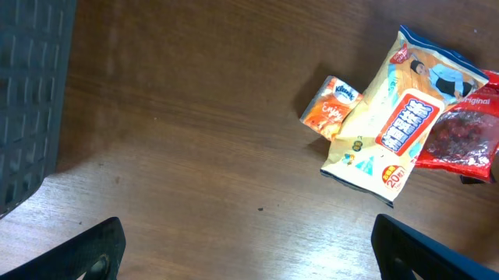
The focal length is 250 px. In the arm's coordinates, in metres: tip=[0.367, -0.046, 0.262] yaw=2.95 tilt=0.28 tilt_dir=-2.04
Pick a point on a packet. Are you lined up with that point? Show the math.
Packet: at (426, 77)
Where the gripper would land: (235, 128)
Error right in the image ≈ 0.238 m
Error up in the image ≈ 0.072 m
Image right, in the arm's axes = (cos(yaw), sin(yaw)) = (cos(2.95), sin(2.95)) = (-0.982, 0.190)
Image up, in the arm's axes = (-sin(yaw), cos(yaw)) = (-0.190, -0.982)
Move = error right × image right + error up × image up = 0.238 × (-0.982, 0.190) + 0.072 × (-0.190, -0.982) = (-0.247, -0.025) m
Target = tip + move = (0.367, -0.046) + (-0.247, -0.025) = (0.120, -0.071) m
Length of the move = √((-0.247)² + (-0.025)²) = 0.248 m
Lined up (within 0.02 m)? 0.248 ≥ 0.02, so no
